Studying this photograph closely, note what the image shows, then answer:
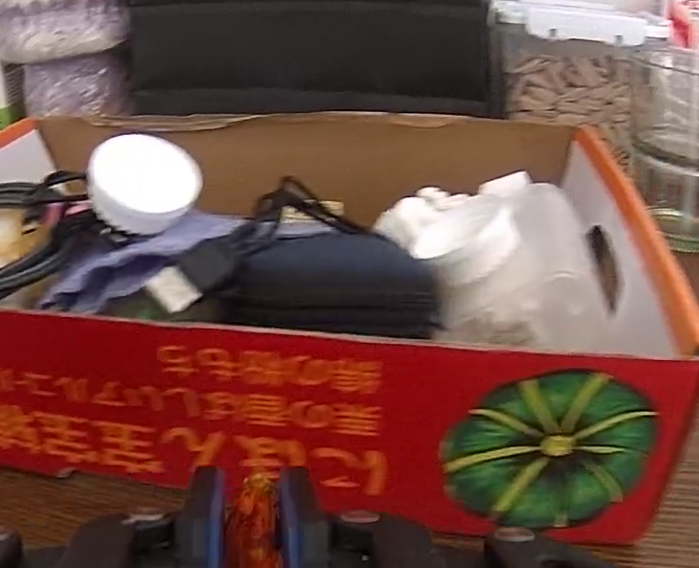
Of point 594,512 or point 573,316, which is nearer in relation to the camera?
point 594,512

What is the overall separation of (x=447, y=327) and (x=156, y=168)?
4.81 inches

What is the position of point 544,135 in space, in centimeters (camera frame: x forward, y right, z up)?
(36.6, 10.5, 7.9)

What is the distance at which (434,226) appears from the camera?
0.289m

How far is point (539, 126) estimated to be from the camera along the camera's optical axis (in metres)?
0.365

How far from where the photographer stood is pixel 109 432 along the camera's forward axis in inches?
8.09

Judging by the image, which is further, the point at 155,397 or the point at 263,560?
the point at 155,397

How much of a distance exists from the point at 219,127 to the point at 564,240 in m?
0.215

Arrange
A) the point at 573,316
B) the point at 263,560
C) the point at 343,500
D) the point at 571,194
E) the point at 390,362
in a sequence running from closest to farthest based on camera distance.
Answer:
the point at 263,560, the point at 390,362, the point at 343,500, the point at 573,316, the point at 571,194

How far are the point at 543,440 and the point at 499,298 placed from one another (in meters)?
0.074

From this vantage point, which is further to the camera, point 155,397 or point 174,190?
point 174,190

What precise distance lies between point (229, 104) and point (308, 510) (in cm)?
42.7

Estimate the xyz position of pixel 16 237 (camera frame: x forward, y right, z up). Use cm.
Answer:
(28.4, -14.3, 2.1)

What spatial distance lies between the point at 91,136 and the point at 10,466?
24.2 centimetres

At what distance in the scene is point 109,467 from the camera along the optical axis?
8.44 inches

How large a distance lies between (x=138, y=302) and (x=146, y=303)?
1.3cm

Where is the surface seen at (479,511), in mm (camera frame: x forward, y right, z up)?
(198, 39, -65)

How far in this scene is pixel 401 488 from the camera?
0.198 meters

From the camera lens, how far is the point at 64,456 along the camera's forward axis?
216mm

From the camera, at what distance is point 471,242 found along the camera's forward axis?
259 millimetres

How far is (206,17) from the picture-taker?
18.50 inches

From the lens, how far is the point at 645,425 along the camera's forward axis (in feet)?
0.575

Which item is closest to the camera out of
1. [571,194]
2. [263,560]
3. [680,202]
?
[263,560]
